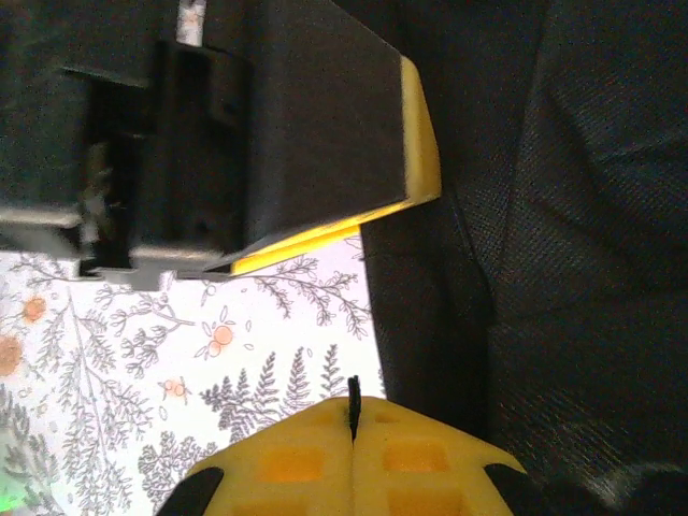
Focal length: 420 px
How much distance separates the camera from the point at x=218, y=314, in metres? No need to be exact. 0.26 metres
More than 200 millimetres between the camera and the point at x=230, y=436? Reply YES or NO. YES
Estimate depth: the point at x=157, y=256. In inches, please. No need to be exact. 3 inches
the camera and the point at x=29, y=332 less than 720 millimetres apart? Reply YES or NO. YES
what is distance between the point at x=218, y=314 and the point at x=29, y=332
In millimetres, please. 164 millimetres
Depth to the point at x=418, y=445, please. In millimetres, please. 71 millimetres
